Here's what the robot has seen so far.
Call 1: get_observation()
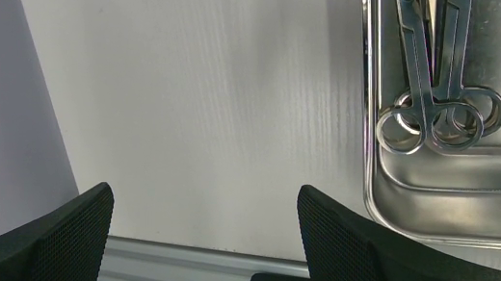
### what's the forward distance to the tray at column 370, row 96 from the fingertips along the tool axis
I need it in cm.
~8.1 centimeters

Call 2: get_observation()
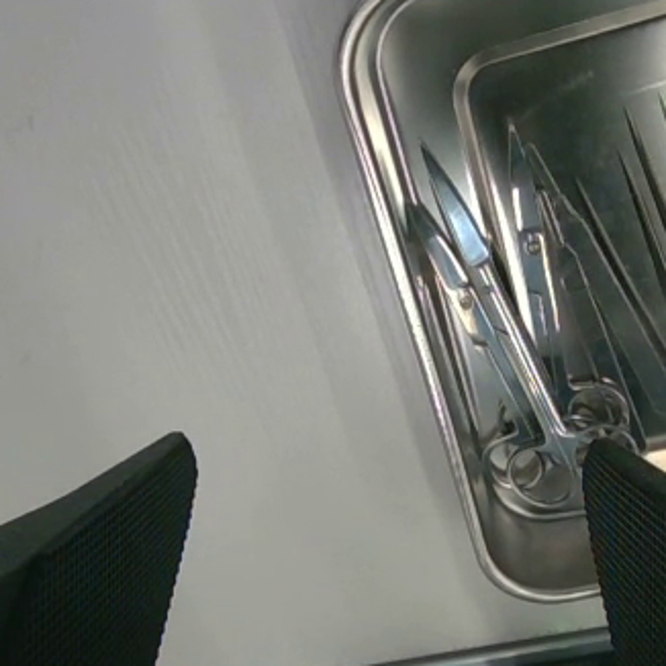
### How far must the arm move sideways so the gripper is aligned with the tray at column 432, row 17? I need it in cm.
Right by 1.3 centimeters

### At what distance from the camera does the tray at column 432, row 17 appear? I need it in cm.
~26.9 centimeters

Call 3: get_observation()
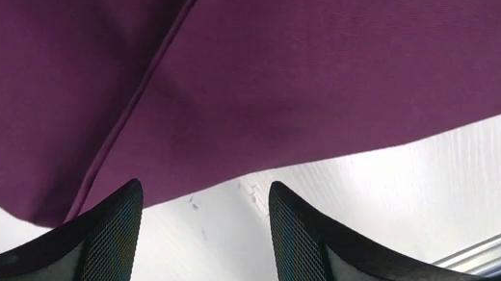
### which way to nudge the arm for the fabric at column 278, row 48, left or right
Right

